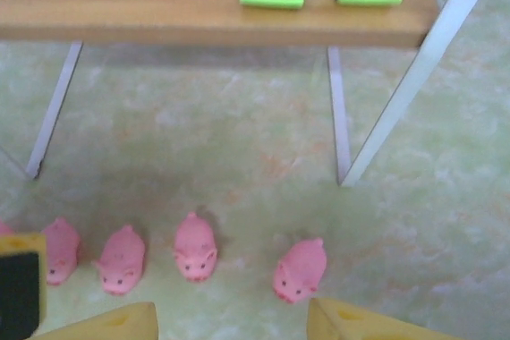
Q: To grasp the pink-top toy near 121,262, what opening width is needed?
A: Around 1.6in, I'd say.
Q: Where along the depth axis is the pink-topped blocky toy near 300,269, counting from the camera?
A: I'd estimate 9.7in.
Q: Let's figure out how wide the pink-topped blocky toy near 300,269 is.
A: The pink-topped blocky toy near 300,269: about 1.2in.
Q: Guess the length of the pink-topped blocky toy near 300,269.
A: It comes to about 1.9in.
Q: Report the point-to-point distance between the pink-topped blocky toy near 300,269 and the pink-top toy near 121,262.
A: Looks like 5.1in.
